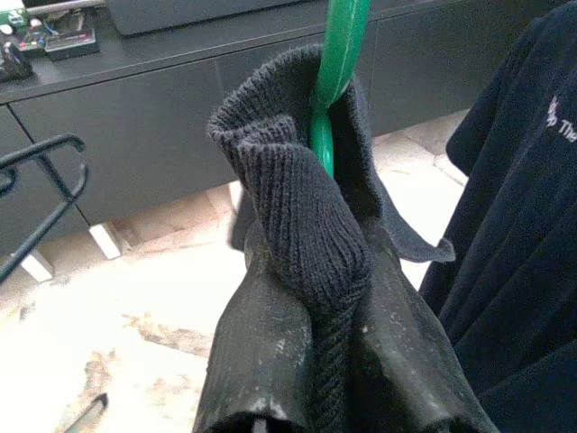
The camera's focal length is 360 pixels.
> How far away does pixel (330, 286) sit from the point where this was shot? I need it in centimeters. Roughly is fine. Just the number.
6
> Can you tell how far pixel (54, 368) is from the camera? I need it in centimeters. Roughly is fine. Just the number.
80
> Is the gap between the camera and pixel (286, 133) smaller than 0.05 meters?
no
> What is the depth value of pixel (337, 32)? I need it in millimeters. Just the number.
64
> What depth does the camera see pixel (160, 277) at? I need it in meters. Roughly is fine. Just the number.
0.93
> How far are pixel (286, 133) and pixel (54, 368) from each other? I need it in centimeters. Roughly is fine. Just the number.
96
